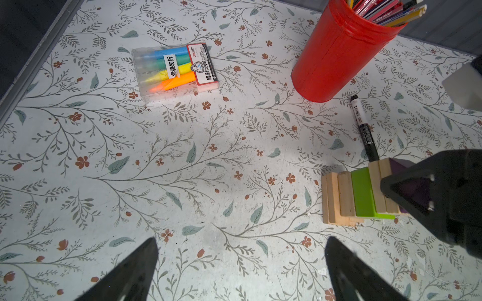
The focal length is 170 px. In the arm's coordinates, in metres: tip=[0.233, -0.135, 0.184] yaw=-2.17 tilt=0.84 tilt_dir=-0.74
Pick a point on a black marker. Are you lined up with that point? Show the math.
Black marker: pixel (365, 127)
Where the gripper would land if lowered vertically: (222, 230)
Offset right in the image ≈ 0.282 m
Offset up in the image ≈ 0.174 m
Image right, in the arm's axes = (cos(yaw), sin(yaw)) = (cos(-2.17), sin(-2.17)) = (-0.564, -0.826)
Image up, in the arm's axes = (-sin(yaw), cos(yaw)) = (0.826, -0.564)
Move = offset right × image right + offset up × image up = 0.282 × (-0.564, -0.826) + 0.174 × (0.826, -0.564) = (-0.015, -0.331) m
Goal = tip + move = (0.233, -0.135) + (-0.015, -0.331) = (0.218, -0.466) m
Length of the move = √((-0.015)² + (-0.331)²) = 0.331 m
Lined up (within 0.02 m)? 0.331 ≥ 0.02, so no
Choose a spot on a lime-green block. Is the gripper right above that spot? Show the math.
Lime-green block: pixel (363, 193)
Where the gripper would land if lowered vertically: (222, 230)
Offset right in the image ≈ 0.183 m
Offset up in the image ≈ 0.043 m
Image right, in the arm's axes = (cos(yaw), sin(yaw)) = (cos(-2.17), sin(-2.17)) = (-0.564, -0.826)
Image up, in the arm's axes = (-sin(yaw), cos(yaw)) = (0.826, -0.564)
Move = offset right × image right + offset up × image up = 0.183 × (-0.564, -0.826) + 0.043 × (0.826, -0.564) = (-0.068, -0.175) m
Goal = tip + move = (0.233, -0.135) + (-0.068, -0.175) = (0.165, -0.310) m
Length of the move = √((-0.068)² + (-0.175)²) = 0.188 m
Lined up (within 0.02 m)? 0.188 ≥ 0.02, so no
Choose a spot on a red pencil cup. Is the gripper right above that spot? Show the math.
Red pencil cup: pixel (337, 57)
Where the gripper would land if lowered vertically: (222, 230)
Offset right in the image ≈ 0.167 m
Offset up in the image ≈ 0.236 m
Image right, in the arm's axes = (cos(yaw), sin(yaw)) = (cos(-2.17), sin(-2.17)) = (-0.564, -0.826)
Image up, in the arm's axes = (-sin(yaw), cos(yaw)) = (0.826, -0.564)
Move = offset right × image right + offset up × image up = 0.167 × (-0.564, -0.826) + 0.236 × (0.826, -0.564) = (0.101, -0.271) m
Goal = tip + move = (0.233, -0.135) + (0.101, -0.271) = (0.334, -0.406) m
Length of the move = √(0.101² + (-0.271)²) = 0.289 m
Lined up (within 0.02 m)? 0.289 ≥ 0.02, so no
